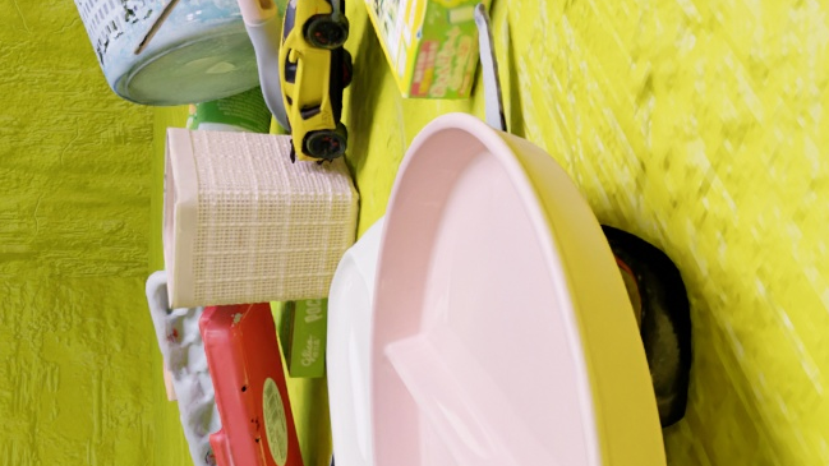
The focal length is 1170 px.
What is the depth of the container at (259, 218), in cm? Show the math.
Opposite edges: (163, 217), (357, 217)
Physical span ≈ 12.1 cm
Apparent span = 357 − 163 = 194 px
Depth = focal length × physical span ÷ apparent span = 1170 × 12.1 ÷ 194 = 73.0 cm
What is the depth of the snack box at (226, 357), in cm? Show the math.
Opposite edges: (164, 365), (282, 364)
Physical span ≈ 10.7 cm
Apparent span = √((282 − 164)² + (365 − 364)²) = 118 px
Depth = focal length × physical span ÷ apparent span = 1170 × 10.7 ÷ 118 = 106.1 cm
